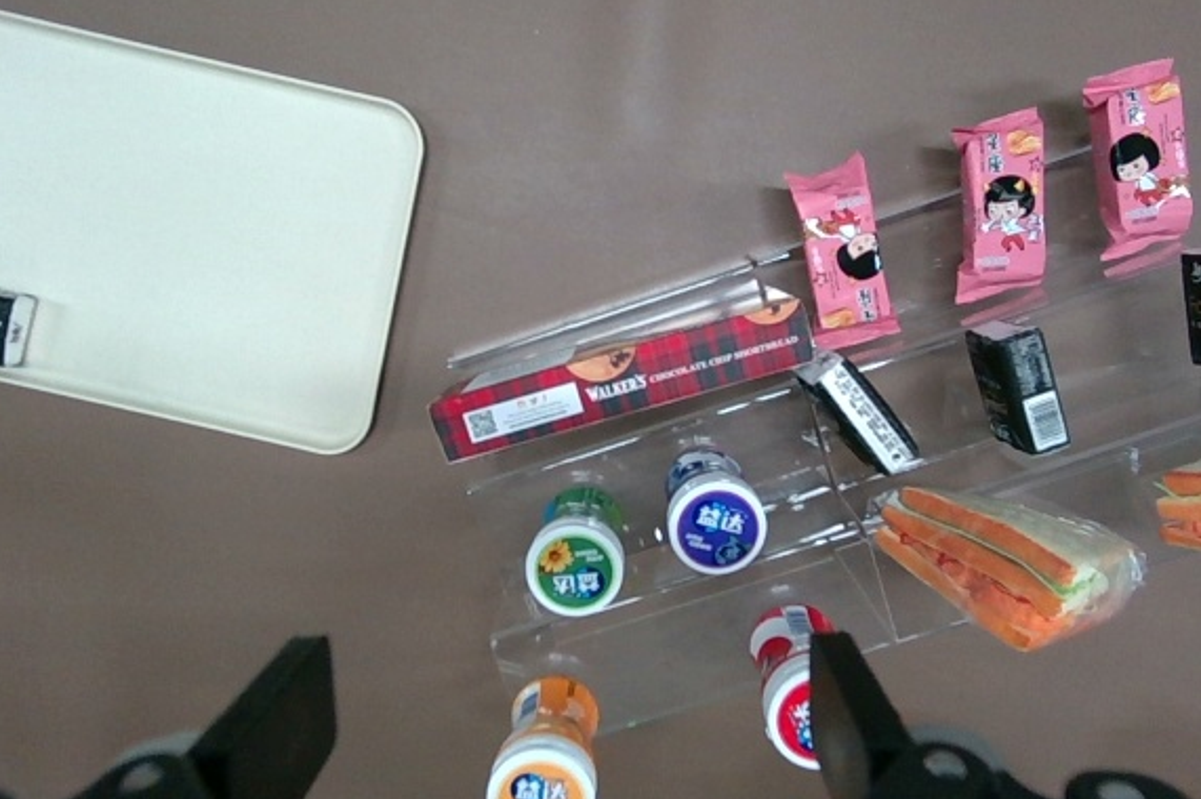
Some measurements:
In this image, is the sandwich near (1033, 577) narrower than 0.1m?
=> Yep
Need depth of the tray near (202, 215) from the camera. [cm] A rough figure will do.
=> 60
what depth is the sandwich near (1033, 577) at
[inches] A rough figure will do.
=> 15
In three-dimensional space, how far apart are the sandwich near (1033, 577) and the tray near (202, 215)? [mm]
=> 590
